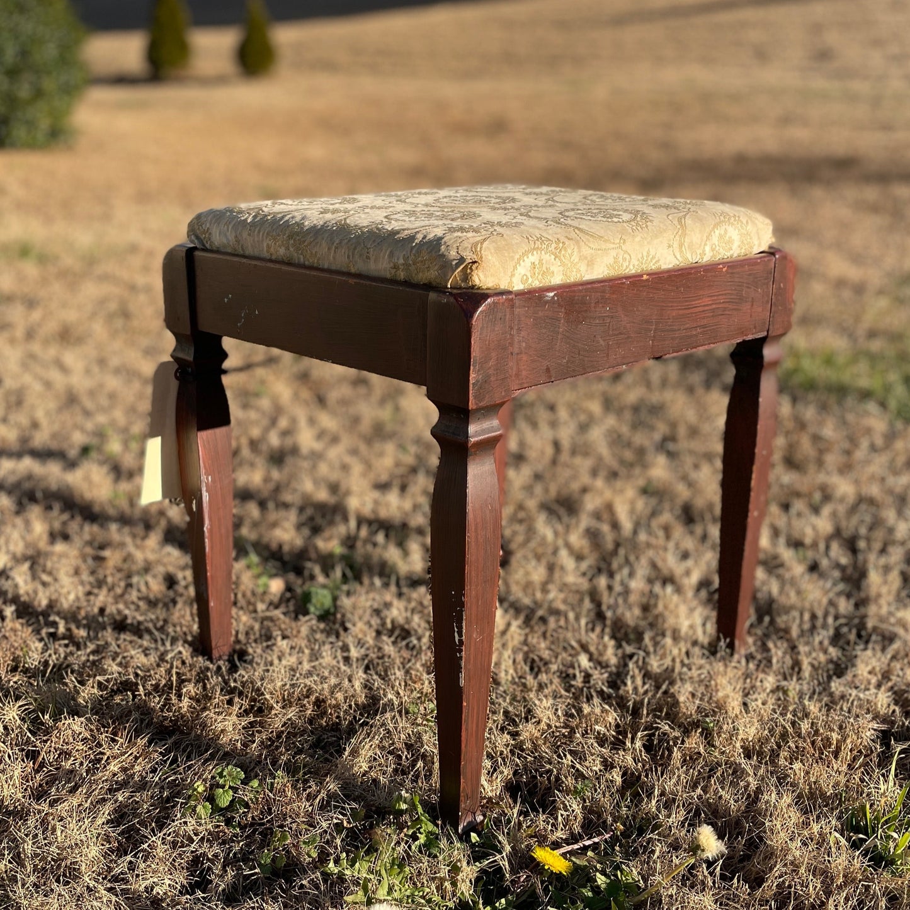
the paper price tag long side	13 centimeters
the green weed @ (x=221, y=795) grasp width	7 centimeters
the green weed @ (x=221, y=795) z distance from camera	125 centimeters
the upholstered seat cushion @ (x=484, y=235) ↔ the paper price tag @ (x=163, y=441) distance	44 centimeters
